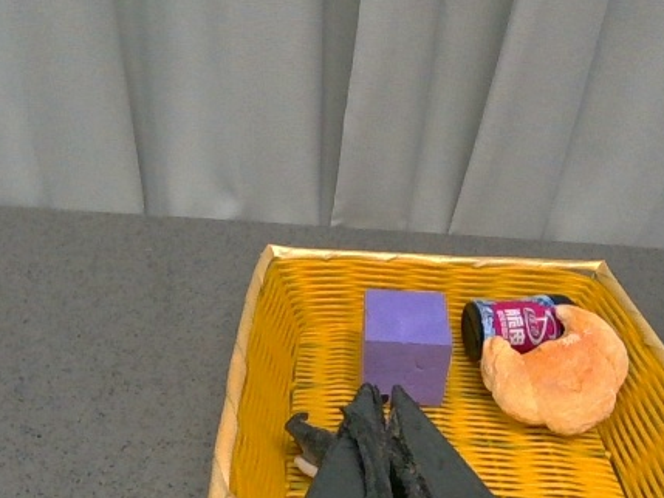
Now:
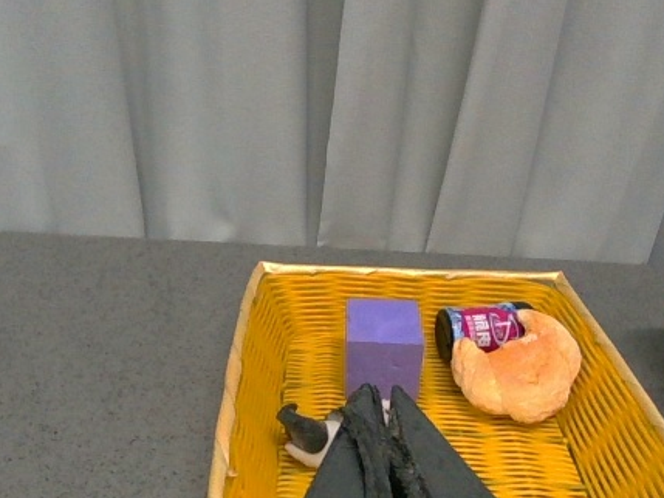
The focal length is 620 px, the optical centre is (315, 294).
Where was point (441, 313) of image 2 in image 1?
[470, 305]
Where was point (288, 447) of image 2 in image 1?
[298, 461]
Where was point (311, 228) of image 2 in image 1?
[325, 206]
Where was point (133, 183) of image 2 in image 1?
[131, 154]
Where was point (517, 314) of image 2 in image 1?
[556, 310]
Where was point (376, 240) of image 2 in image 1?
[395, 220]
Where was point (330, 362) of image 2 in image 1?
[345, 359]
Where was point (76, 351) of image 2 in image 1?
[66, 342]
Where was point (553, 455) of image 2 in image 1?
[594, 471]
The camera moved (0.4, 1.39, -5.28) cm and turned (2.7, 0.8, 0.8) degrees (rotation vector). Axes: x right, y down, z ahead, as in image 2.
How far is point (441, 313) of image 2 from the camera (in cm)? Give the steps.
Same point in image 1: (470, 305)
Lens distortion: small
Without the rotation = (470, 305) rotated by (-2.7, -0.8, -0.8) degrees = (461, 332)
Parallax in x = 461 - 441 = 20 px
Pixels from centre = 461 - 315 = 146 px
Depth = (focal length * move right - pixels from centre * move ahead) / parallax = (620 * 0.4 - 146 * (-5.28)) / 20 = (248 - (-770.88)) / 20 = 1018.88 / 20 = 50.9 cm
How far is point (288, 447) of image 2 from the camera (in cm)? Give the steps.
Same point in image 1: (298, 461)
Lens distortion: small
Without the rotation = (298, 461) rotated by (-2.7, -0.8, -0.8) degrees = (292, 493)
Parallax in y = 493 - 447 = 46 px
Pixels from centre = 493 - 294 = 199 px
Depth = (focal length * move down - pixels from centre * move ahead) / parallax = (620 * 1.39 - 199 * (-5.28)) / 46 = (861.8 - (-1050.72)) / 46 = 1912.52 / 46 = 41.6 cm
